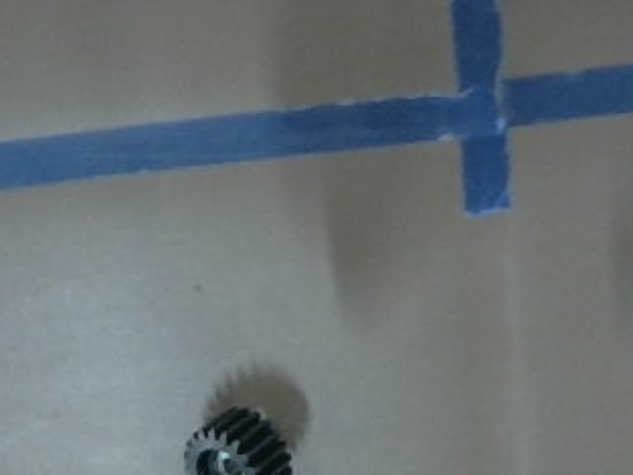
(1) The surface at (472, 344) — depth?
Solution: about 20.5 cm
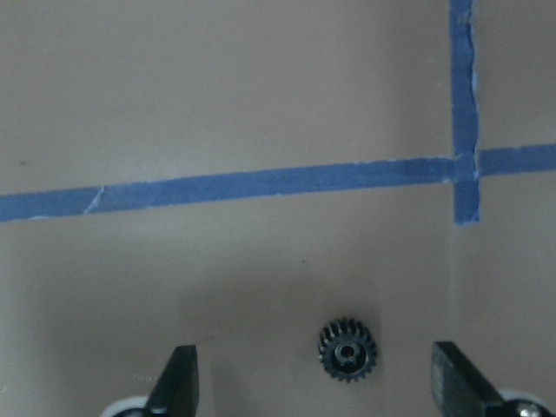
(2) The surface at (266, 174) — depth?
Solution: about 15.0 cm
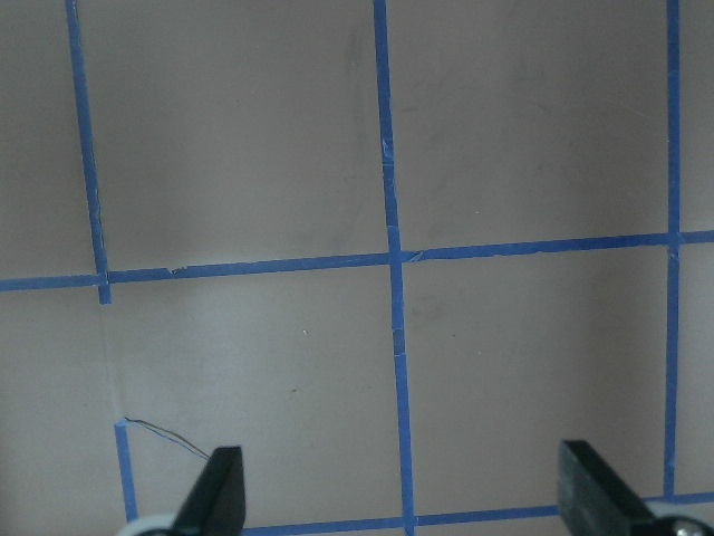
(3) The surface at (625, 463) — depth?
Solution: about 46.4 cm
